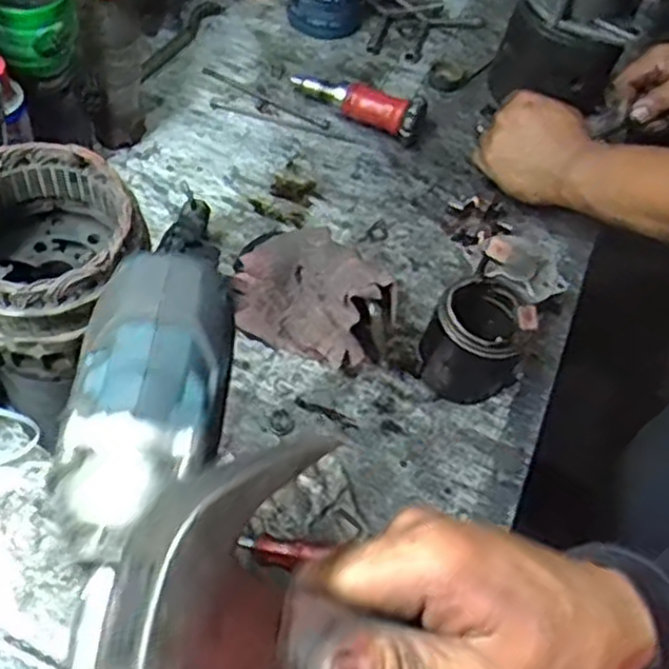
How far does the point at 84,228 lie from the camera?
1.761 feet

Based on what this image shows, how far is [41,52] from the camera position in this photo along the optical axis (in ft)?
2.086

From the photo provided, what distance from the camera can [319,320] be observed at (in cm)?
68.4

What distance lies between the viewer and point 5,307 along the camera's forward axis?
16.81 inches

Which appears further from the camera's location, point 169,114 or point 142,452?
point 169,114

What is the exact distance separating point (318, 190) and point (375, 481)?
1.080 ft

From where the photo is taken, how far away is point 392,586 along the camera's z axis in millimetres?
267

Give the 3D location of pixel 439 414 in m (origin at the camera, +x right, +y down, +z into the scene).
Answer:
(0.091, 0.070, 0.693)

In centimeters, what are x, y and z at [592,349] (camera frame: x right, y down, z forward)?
(46.5, 2.6, 145.9)

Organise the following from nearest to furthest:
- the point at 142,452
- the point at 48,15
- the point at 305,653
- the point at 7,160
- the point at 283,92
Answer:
the point at 305,653 < the point at 142,452 < the point at 7,160 < the point at 48,15 < the point at 283,92

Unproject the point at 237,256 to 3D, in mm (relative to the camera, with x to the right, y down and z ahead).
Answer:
(-96, -77, 755)

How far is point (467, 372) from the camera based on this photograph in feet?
2.356

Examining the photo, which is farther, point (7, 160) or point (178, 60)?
point (178, 60)

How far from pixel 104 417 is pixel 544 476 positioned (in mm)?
1377

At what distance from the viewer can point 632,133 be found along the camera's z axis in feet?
2.875

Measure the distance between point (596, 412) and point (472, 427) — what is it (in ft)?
2.908

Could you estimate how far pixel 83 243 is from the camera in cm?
53.1

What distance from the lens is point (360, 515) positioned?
2.025 feet

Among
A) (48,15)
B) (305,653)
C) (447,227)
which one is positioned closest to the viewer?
(305,653)

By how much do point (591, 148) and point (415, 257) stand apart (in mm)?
190

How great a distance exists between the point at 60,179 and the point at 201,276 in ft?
0.772

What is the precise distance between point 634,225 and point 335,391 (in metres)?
0.308

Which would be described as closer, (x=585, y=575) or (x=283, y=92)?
(x=585, y=575)
